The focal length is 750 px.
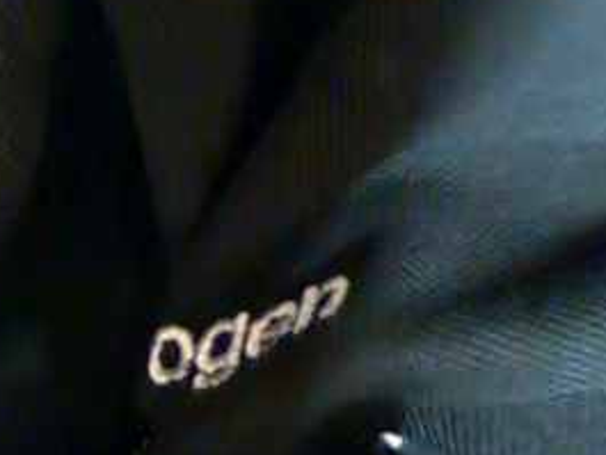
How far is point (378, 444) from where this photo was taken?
8.7cm

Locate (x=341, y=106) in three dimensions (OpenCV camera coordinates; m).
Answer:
(0.004, -0.013, 0.078)

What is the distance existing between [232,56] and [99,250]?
2.8 cm

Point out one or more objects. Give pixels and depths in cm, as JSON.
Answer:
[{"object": "small white logo", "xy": [250, 334], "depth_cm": 8.6}]

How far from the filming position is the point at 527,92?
0.270ft

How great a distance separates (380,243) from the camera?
0.09 meters

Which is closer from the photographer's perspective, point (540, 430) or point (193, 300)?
point (193, 300)

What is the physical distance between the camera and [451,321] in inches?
3.69

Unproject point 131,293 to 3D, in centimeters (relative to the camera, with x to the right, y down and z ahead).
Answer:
(-2.1, 0.8, 8.9)

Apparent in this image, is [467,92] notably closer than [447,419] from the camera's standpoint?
Yes

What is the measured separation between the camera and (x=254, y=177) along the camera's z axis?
8.0 cm

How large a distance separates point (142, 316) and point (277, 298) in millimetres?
18

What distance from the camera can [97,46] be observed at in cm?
7.6

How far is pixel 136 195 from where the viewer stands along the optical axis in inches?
3.32

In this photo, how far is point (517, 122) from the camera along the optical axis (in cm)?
8.4

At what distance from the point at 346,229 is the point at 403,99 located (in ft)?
0.05

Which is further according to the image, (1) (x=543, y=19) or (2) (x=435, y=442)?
(2) (x=435, y=442)
